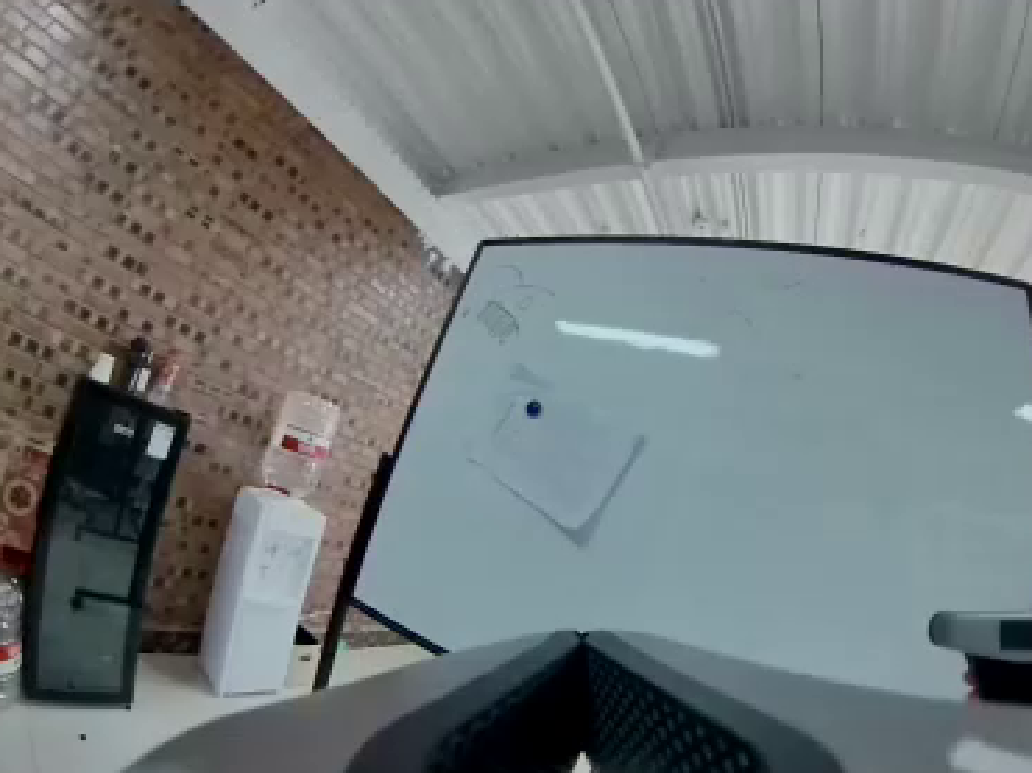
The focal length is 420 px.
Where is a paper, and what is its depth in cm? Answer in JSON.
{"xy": [550, 450], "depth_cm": 74.2}
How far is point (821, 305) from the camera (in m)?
0.631
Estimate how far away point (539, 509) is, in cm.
71.6
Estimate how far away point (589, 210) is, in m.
2.178
